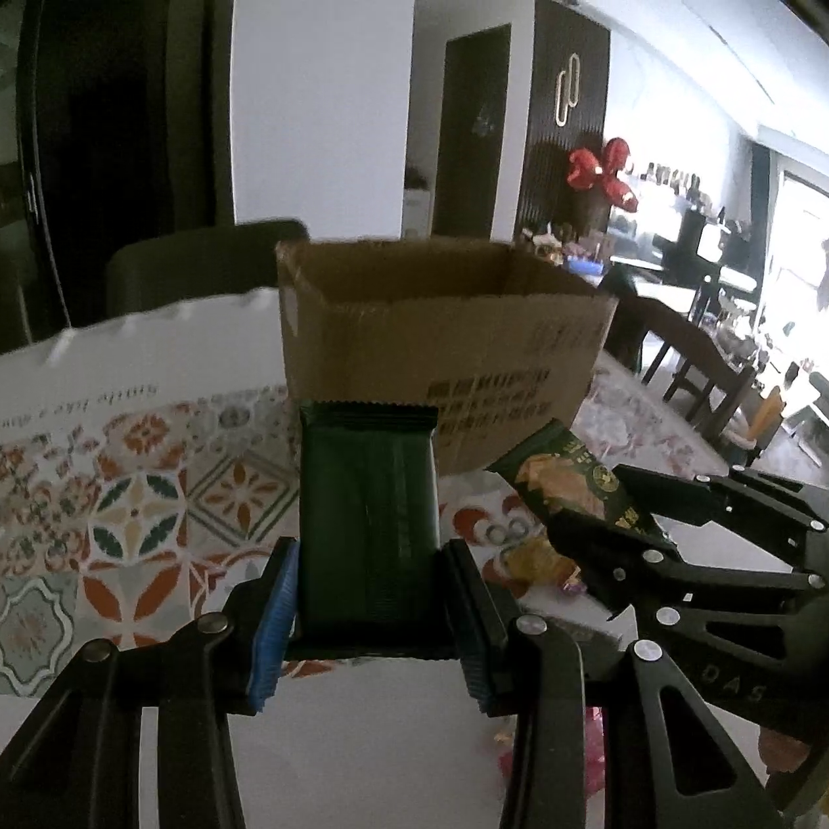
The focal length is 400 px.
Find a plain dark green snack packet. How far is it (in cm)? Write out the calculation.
Pixel: (370, 487)
Opposite edges: (300, 528), (437, 528)
Apparent span = 437 - 300 = 137 px
Physical span ≈ 4.3 cm
Depth = focal length * physical span / apparent span = 400 * 4.3 / 137 = 12.6 cm
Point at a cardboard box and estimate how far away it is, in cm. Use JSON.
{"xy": [475, 330], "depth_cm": 22.6}
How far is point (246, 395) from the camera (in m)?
0.393
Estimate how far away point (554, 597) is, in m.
0.238
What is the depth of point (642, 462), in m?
0.340
